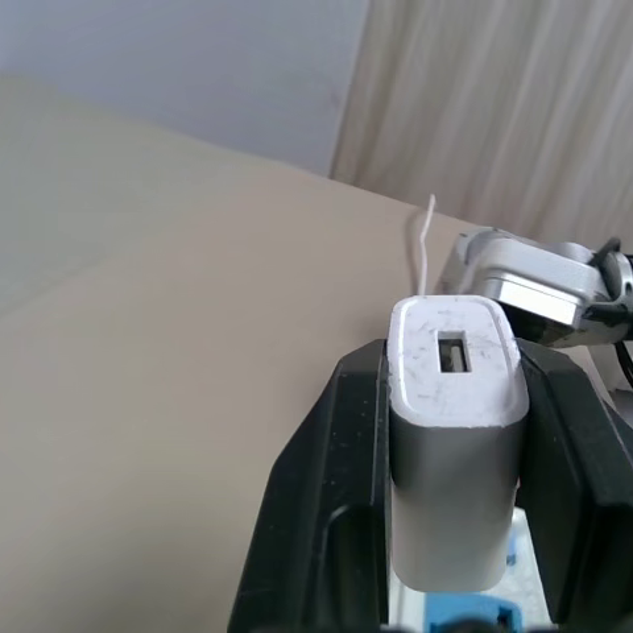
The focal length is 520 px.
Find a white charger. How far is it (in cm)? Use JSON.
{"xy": [458, 389], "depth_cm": 8.1}
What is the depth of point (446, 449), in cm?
7.8
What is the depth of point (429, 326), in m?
0.092
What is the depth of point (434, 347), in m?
0.088
